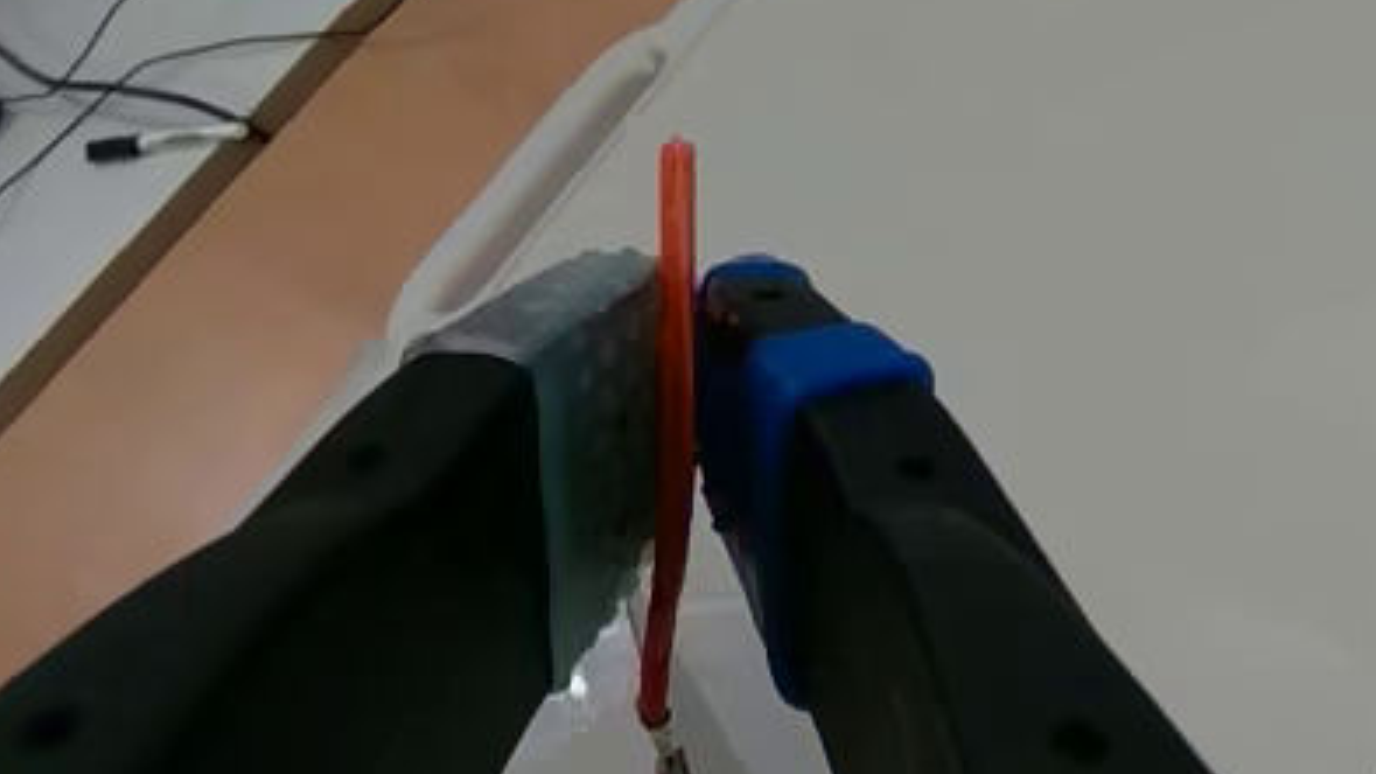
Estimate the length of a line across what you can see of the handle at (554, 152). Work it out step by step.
Actual size: about 12.0 cm
Edges: (397, 345), (650, 35)
Apparent size = sqrt((650 - 397)^2 + (345 - 35)^2) = 400 px
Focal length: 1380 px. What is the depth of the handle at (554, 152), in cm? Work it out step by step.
Depth = focal length * actual size / apparent size = 1380 * 12.0 / 400 = 41.4 cm
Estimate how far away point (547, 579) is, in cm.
10.5
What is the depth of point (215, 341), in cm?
75.8
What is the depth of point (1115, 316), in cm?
31.0
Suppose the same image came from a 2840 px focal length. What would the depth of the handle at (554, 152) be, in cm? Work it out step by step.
Depth = focal length * actual size / apparent size = 2840 * 12.0 / 400 = 85.2 cm
